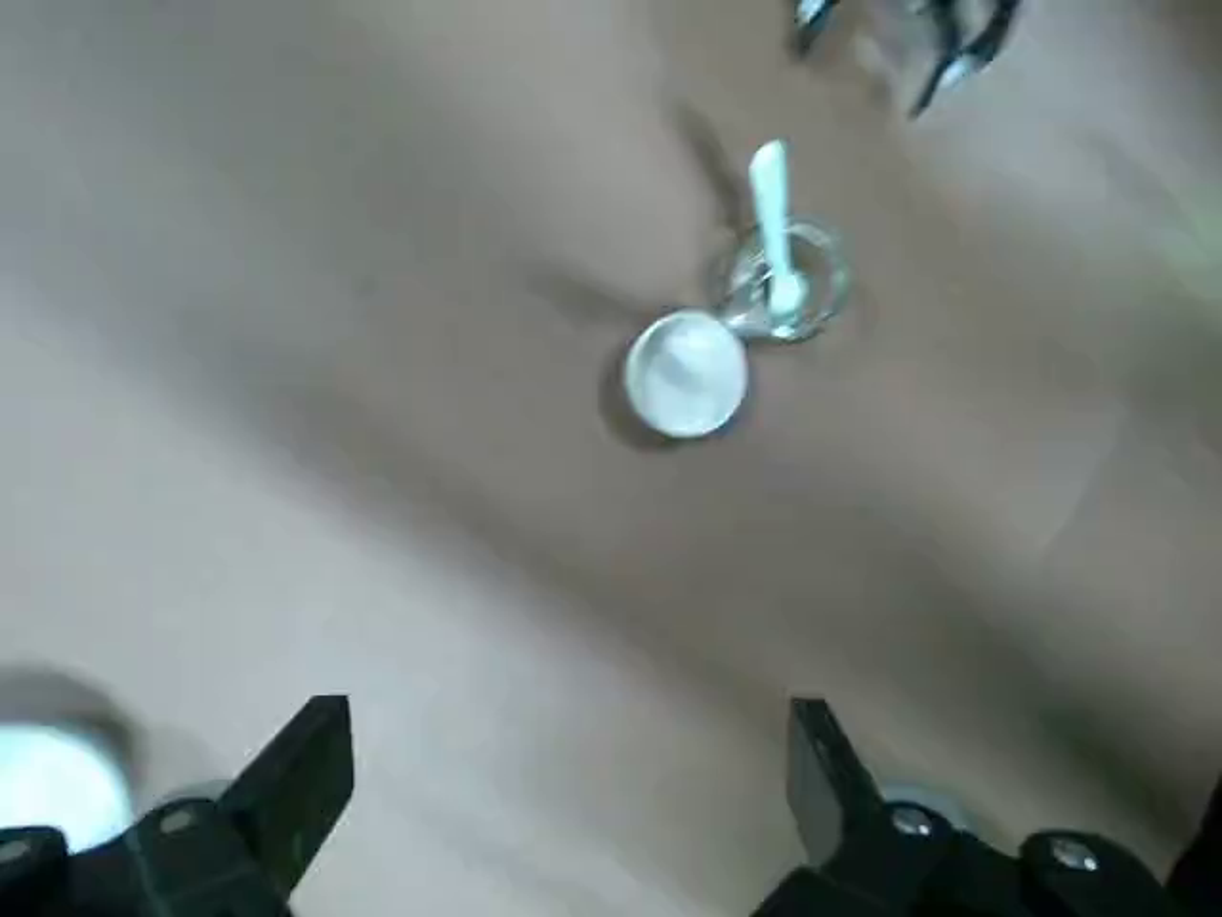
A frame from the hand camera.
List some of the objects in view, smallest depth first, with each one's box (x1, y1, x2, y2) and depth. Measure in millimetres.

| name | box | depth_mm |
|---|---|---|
| white round object | [0, 724, 134, 852] | 416 |
| white round object | [624, 309, 748, 439] | 515 |
| clear glass cup | [720, 218, 852, 342] | 544 |

